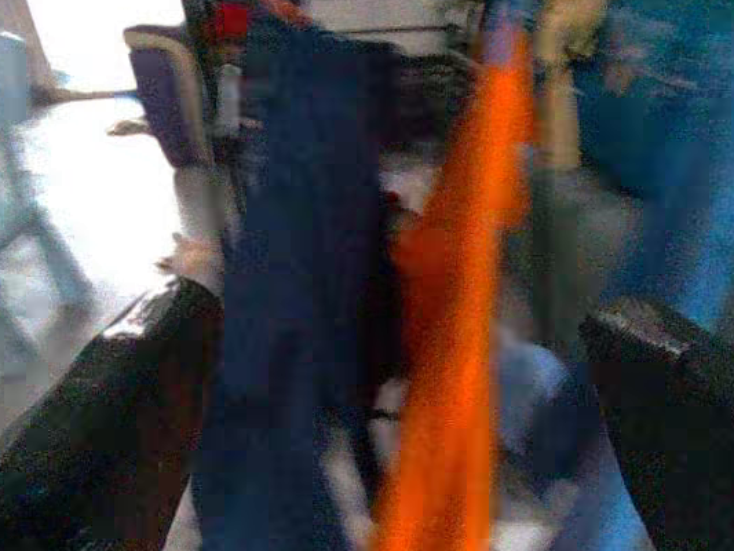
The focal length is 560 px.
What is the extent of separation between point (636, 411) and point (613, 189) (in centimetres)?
90.7

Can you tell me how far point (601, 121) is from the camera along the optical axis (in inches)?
36.51

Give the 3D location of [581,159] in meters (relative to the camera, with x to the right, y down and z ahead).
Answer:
(0.369, -0.199, 0.972)

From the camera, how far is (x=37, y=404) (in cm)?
6.4

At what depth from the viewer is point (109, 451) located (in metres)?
0.06

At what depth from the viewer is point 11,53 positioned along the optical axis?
3.653 ft

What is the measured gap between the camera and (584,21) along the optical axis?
0.92 metres

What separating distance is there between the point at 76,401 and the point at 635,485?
8.0cm

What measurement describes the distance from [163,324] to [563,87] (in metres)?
1.00

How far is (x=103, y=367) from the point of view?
0.07 m

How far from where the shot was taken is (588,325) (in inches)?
3.99

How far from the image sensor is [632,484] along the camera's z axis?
8.6 centimetres

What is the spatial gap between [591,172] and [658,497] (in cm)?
95.7

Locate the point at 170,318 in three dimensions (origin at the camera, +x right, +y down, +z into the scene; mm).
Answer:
(-27, 6, 75)

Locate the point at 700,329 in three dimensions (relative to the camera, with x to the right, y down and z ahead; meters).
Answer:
(0.049, 0.008, 0.083)

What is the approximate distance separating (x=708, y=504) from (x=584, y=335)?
0.123 ft

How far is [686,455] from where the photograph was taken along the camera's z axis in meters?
0.07
